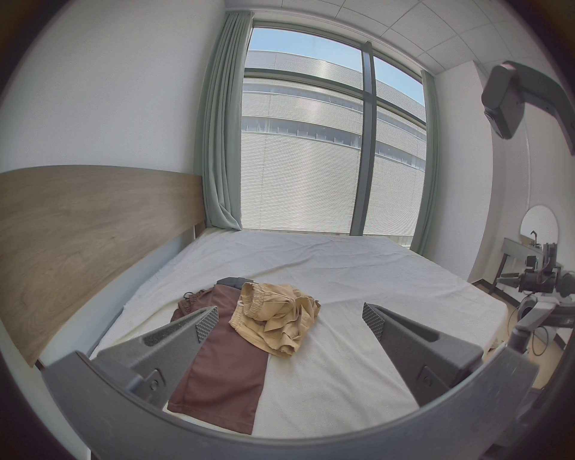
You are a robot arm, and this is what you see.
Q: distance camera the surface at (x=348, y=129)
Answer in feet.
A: ~5 feet
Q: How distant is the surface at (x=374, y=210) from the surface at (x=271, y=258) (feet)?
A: ~4 feet
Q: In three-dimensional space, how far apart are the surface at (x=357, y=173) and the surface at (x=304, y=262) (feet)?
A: ~4 feet
